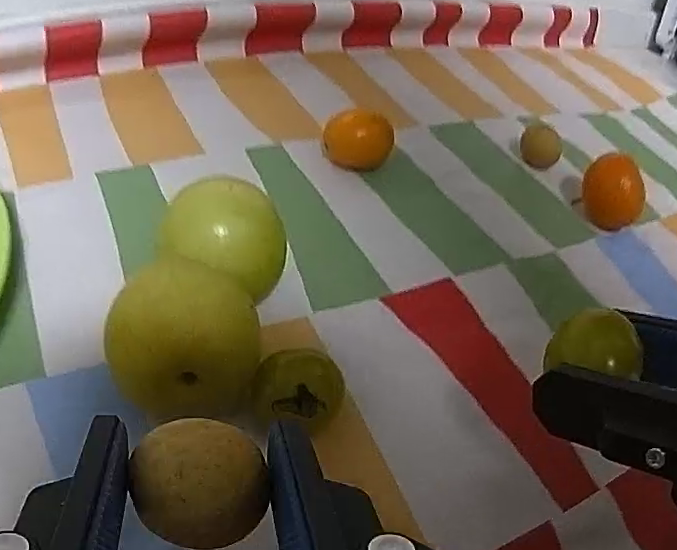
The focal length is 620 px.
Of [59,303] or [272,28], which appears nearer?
[59,303]

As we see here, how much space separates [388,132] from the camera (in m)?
0.307

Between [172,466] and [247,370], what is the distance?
0.241ft

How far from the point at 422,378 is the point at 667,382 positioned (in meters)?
0.093

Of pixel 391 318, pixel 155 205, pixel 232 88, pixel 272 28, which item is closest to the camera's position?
pixel 391 318

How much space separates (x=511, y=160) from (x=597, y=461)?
0.197 meters

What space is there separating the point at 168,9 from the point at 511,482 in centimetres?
32.3

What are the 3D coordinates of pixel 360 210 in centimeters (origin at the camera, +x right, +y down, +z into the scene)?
(1.1, -3.0, 28.8)

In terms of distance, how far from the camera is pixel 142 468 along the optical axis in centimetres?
10.8

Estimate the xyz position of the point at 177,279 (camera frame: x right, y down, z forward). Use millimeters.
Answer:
(-47, 1, 175)

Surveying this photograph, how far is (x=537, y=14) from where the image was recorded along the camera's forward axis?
497 mm

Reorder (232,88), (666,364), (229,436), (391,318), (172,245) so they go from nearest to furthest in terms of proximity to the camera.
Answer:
1. (229,436)
2. (666,364)
3. (172,245)
4. (391,318)
5. (232,88)

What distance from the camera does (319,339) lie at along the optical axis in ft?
0.744

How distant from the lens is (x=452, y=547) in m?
0.176

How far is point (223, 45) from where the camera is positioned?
15.04 inches

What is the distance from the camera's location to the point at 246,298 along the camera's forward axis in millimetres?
184

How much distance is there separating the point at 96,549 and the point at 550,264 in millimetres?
254

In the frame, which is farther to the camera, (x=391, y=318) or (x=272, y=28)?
(x=272, y=28)

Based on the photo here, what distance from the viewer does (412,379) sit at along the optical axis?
0.221 meters

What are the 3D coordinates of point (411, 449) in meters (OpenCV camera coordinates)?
(0.026, 0.057, 0.200)

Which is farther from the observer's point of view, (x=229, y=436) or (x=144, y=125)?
(x=144, y=125)

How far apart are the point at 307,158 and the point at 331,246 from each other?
0.069 meters

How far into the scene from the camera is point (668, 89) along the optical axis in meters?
0.490
